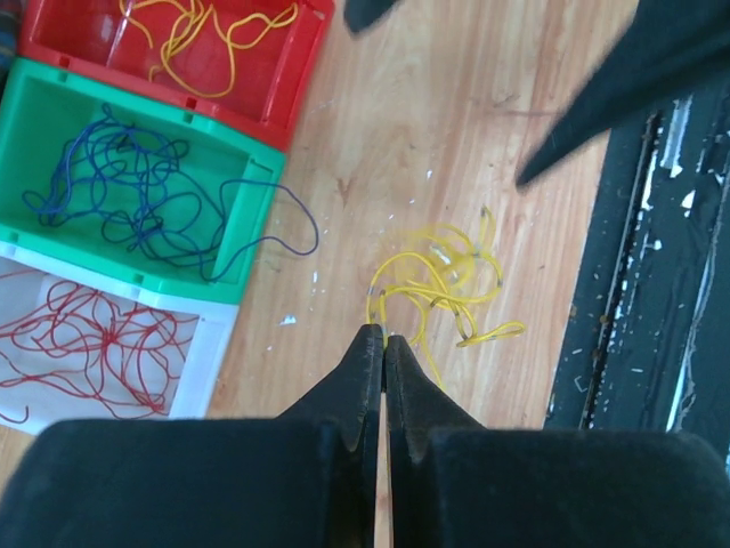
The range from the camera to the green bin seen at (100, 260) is 0.335 m.
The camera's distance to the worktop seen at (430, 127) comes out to 0.401 m.
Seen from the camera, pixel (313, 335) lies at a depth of 0.411 m.
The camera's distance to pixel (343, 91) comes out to 0.403 m.
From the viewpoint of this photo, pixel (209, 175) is 0.407 m away.
